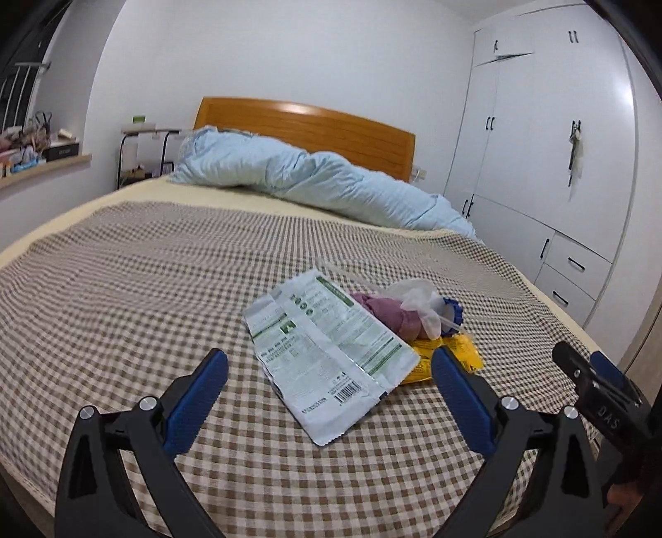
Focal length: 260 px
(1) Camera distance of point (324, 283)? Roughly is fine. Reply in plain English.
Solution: In camera coordinates, point (324, 283) has a depth of 290 millimetres.
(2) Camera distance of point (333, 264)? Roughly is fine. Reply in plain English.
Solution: In camera coordinates, point (333, 264) has a depth of 510 millimetres.
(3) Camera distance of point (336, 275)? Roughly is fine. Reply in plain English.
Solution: In camera coordinates, point (336, 275) has a depth of 478 millimetres.
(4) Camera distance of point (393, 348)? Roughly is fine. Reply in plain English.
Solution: In camera coordinates, point (393, 348) has a depth of 235 millimetres.
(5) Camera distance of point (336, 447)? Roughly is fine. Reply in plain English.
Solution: In camera coordinates, point (336, 447) has a depth of 173 millimetres.
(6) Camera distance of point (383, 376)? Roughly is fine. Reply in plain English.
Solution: In camera coordinates, point (383, 376) has a depth of 218 millimetres.
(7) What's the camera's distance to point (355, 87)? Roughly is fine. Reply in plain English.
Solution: In camera coordinates, point (355, 87) has a depth of 1620 millimetres.
